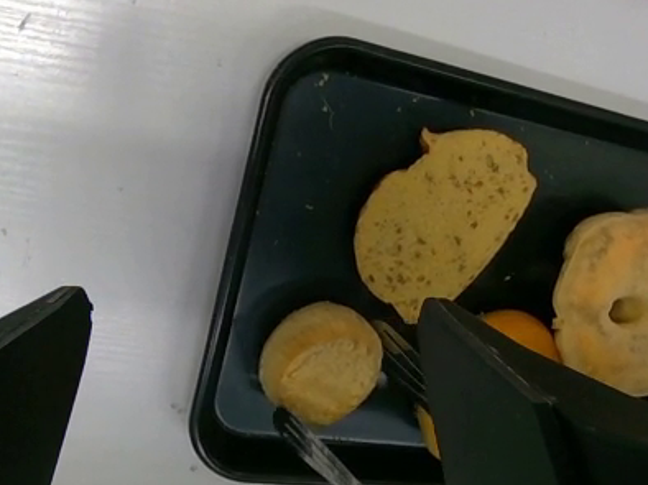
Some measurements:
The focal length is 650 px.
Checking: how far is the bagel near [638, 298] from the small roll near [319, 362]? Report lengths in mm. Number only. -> 189
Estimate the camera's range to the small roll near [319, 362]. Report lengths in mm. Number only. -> 328
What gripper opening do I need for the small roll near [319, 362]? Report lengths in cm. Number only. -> 6.3
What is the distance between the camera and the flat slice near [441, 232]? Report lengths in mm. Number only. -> 339
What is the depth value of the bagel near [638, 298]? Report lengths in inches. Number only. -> 14.3
